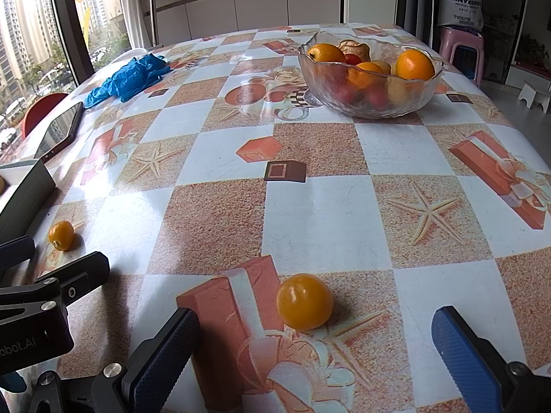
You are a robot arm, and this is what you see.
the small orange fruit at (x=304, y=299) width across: 22 millimeters
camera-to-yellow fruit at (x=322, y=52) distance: 188 millimeters
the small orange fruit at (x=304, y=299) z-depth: 100 millimeters
